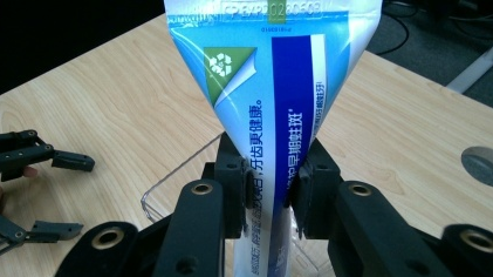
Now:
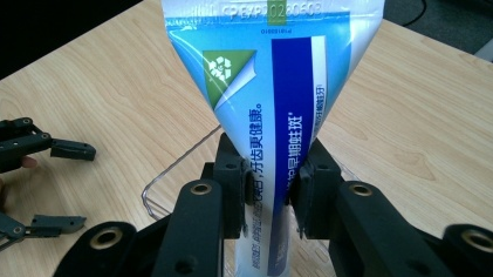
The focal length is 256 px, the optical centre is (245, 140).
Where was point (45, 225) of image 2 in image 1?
[44, 231]
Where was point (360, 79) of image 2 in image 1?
[340, 102]
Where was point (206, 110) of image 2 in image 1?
[199, 127]
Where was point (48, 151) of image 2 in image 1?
[49, 162]
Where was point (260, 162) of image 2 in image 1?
moved
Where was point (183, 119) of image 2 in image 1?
[178, 134]
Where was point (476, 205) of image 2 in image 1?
[438, 217]
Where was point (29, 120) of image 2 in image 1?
[34, 132]
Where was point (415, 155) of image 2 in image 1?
[387, 172]
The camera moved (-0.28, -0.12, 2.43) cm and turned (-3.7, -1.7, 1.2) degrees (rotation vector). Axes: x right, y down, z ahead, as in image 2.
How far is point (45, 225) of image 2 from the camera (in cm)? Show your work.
In image 1: (44, 231)
Lens distortion: small
With the camera's turn undone = (44, 231) rotated by (3.7, 1.7, -1.2) degrees = (62, 215)
Shift in x = 62 - 45 = 17 px
Pixels from centre = 62 - 245 = -183 px
Depth = (focal length * move right - pixels from centre * move ahead) / shift = (256 * (-0.28) - (-183) * 2.43) / 17 = (-71.68 - (-444.69)) / 17 = 373.01 / 17 = 21.9 cm
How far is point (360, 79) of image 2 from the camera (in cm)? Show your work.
In image 1: (340, 102)
Lens distortion: small
With the camera's turn undone = (340, 102) rotated by (3.7, 1.7, -1.2) degrees = (349, 82)
Shift in x = 349 - 360 = -11 px
Pixels from centre = 349 - 245 = 104 px
Depth = (focal length * move right - pixels from centre * move ahead) / shift = (256 * (-0.28) - 104 * 2.43) / (-11) = (-71.68 - 252.72) / (-11) = -324.4 / (-11) = 29.5 cm
